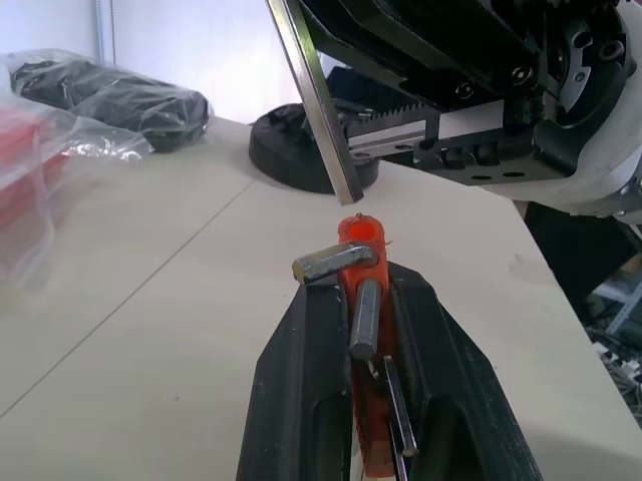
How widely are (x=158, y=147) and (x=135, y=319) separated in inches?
11.91

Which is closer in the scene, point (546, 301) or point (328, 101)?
point (328, 101)

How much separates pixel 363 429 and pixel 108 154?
15.89 inches

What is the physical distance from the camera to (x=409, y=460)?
6.5 cm

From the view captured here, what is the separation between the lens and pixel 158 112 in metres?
0.47

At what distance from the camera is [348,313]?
0.08 meters

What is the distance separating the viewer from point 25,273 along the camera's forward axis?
28.2 centimetres

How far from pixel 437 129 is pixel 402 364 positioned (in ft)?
0.23

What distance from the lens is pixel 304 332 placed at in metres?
0.07

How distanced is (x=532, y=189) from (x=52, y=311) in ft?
0.95

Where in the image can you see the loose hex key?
(319, 100)

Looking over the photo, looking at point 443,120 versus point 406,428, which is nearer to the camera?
point 406,428

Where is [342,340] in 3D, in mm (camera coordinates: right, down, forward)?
(4, 16, 65)

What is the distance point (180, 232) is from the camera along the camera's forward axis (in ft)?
1.23

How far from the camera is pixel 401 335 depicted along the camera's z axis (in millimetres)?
70

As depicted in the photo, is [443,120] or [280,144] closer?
[443,120]

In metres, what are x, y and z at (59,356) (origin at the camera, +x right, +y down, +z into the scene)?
(-0.156, 0.068, 0.235)

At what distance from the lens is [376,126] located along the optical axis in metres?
0.13
